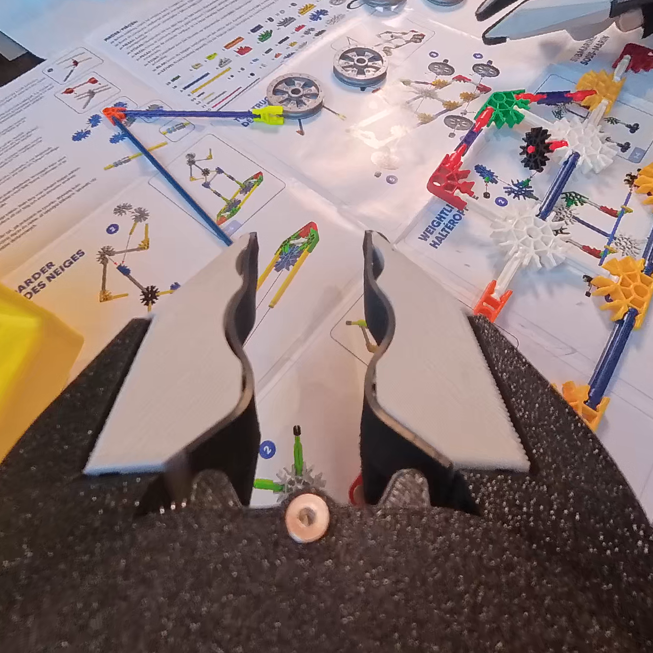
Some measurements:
> Depth estimate for pixel <119, 337>, please. No need to be exact.
about 9 centimeters
> Please verify whether the lens is less than 44 centimeters from pixel <510, 323>. Yes or no?
yes
> Which is further into the scene, pixel <603, 147> or pixel <649, 42>?
pixel <649, 42>
> Find the distance between pixel <341, 540> and the camera. No need to be exact.
about 5 centimeters
> So how far is pixel <341, 540> from pixel <334, 93>? No need to be exact.
about 26 centimeters
> Less than 37 centimeters from the camera: is that where pixel <350, 126> is? Yes or no?
yes
> So how far away from us is pixel <334, 93> in this picture? No need to be exact.
about 24 centimeters
> I need the actual distance from pixel <510, 323> to pixel <649, 42>, not the on-screen one. No need to be exact.
about 26 centimeters
